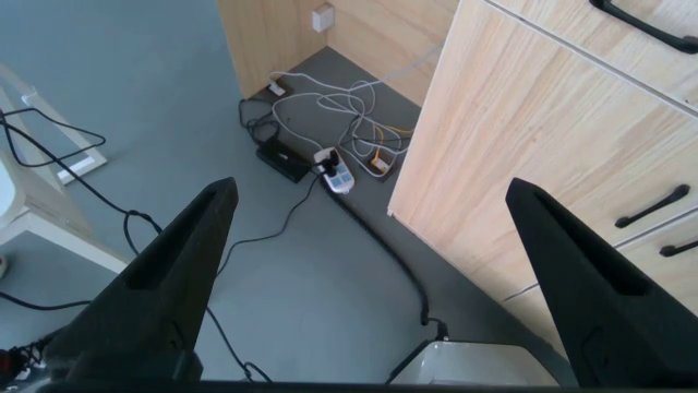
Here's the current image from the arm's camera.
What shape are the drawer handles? They are long, slim bars with flared ends.
Tell me the distance between the floor at 164,109 and the drawer fronts at 524,120. In mm, please. A rough figure will do. 1162 mm
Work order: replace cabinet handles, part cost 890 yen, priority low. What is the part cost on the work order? 890 yen
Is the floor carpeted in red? No, the floor is a plain grey-blue.
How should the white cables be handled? Untangle gently, without yanking.
